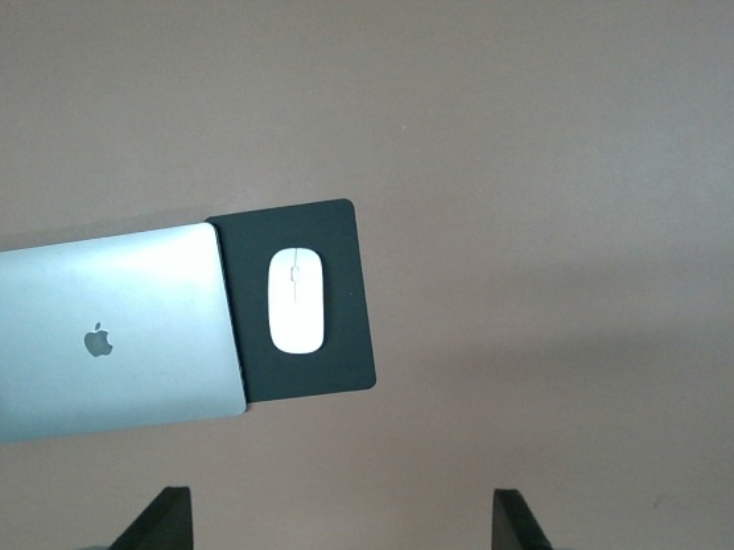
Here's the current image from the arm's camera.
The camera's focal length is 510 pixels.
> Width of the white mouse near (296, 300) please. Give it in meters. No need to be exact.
about 0.06 meters
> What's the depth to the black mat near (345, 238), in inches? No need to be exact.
about 21 inches
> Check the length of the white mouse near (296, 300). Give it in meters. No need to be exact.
about 0.11 meters
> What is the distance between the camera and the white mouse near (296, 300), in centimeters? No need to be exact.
about 54 centimeters
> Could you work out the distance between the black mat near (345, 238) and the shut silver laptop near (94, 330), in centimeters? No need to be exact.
about 29 centimeters
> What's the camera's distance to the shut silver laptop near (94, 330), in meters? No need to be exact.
about 0.55 meters
